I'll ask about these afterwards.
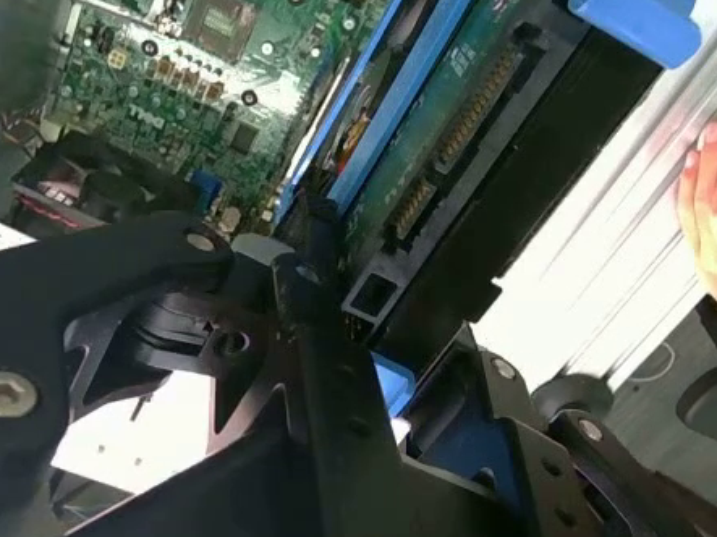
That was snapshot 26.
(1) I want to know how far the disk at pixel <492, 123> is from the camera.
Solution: 108 millimeters from the camera.
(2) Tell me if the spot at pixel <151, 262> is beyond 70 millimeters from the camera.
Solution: yes
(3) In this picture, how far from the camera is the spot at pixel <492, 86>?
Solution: Around 107 millimeters.
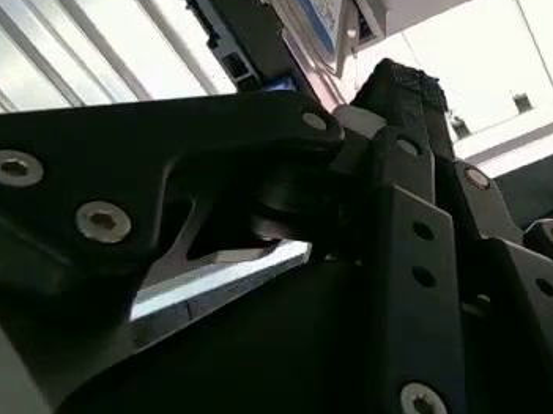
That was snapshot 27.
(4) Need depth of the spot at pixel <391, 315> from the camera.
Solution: Approximately 74 millimeters.
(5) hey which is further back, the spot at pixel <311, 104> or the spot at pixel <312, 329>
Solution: The spot at pixel <311, 104> lies farther out.
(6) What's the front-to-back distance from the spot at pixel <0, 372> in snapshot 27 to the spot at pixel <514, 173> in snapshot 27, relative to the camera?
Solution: Close to 1268 millimeters.
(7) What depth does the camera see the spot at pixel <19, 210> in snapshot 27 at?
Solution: Roughly 73 millimeters.
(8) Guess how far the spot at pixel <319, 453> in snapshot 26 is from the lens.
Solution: Estimated at 73 millimeters.
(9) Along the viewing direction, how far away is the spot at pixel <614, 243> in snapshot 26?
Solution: About 535 millimeters.
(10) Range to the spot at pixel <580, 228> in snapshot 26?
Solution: Somewhere near 529 millimeters.
